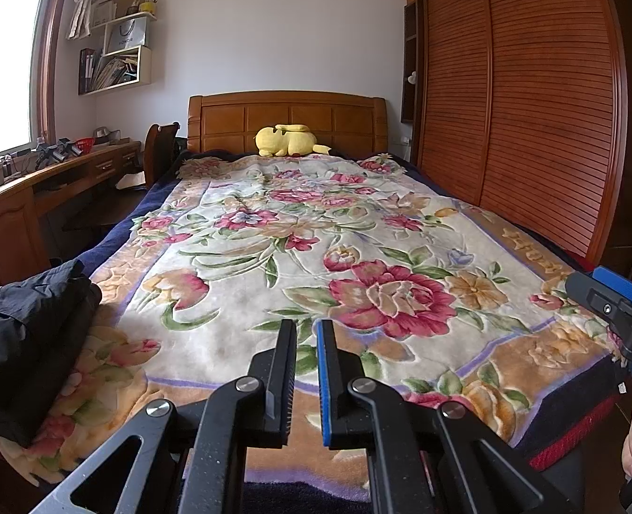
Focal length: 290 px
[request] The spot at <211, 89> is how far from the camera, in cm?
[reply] 179.4
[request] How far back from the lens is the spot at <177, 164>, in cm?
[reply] 154.9
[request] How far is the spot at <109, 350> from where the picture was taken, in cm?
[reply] 38.1
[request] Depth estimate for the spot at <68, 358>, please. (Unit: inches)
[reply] 12.4
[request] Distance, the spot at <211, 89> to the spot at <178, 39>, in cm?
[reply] 52.0
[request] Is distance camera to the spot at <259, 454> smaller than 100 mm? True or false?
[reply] false
